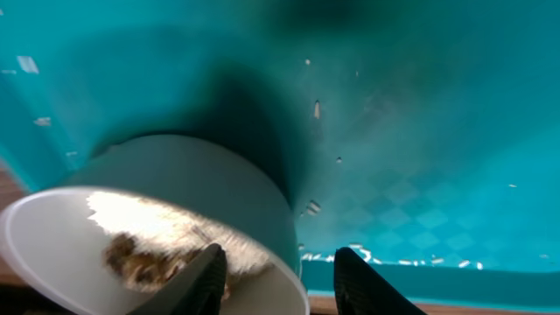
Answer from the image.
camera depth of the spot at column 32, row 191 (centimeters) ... 13.6
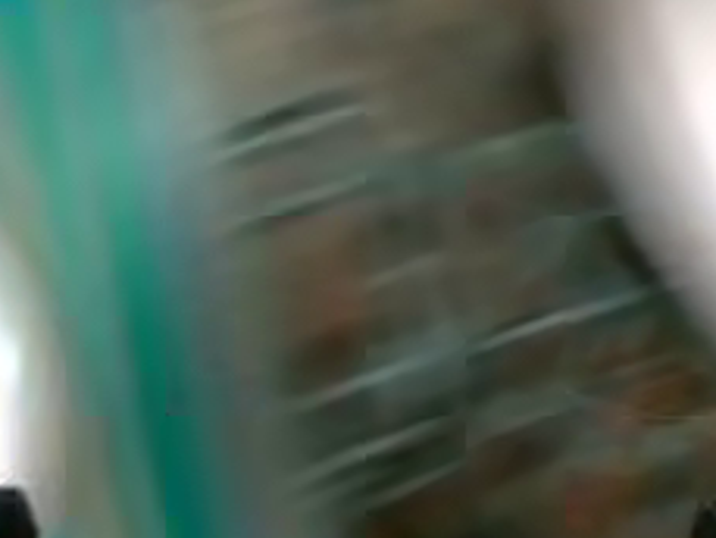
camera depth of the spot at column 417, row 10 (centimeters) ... 29.0
